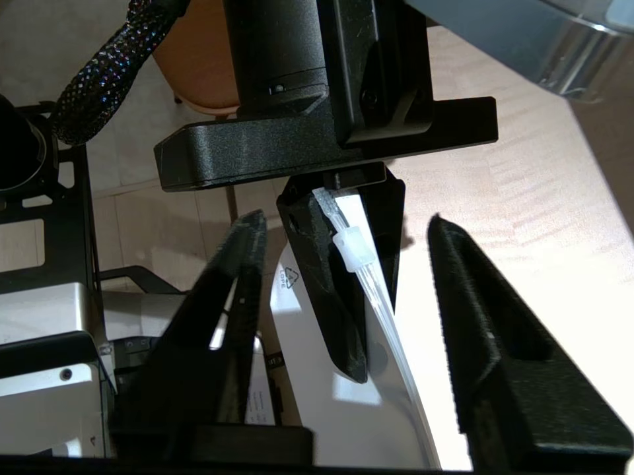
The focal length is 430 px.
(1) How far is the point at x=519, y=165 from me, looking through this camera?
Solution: 30.8 centimeters
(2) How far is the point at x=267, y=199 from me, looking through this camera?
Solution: 114.3 centimeters
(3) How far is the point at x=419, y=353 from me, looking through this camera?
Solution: 26.6 centimeters
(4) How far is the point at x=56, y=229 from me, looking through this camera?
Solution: 46.7 centimeters
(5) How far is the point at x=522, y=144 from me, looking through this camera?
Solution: 31.3 centimeters
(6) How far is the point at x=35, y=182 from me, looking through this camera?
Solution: 46.8 centimeters
